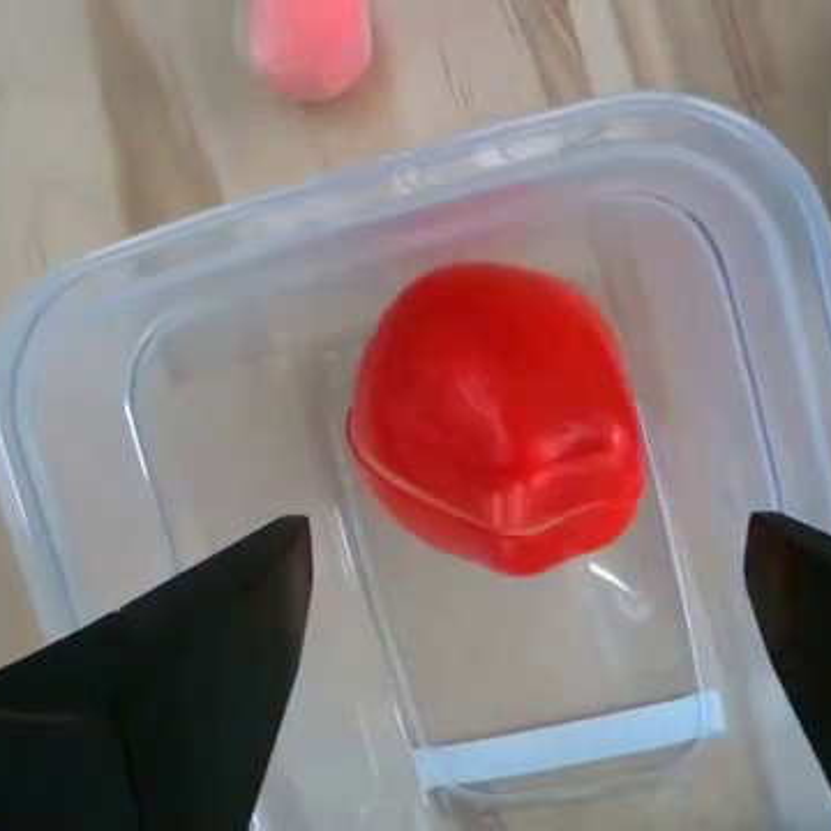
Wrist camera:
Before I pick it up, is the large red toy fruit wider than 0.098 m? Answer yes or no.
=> No
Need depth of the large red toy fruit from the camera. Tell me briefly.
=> It's 0.128 m away.
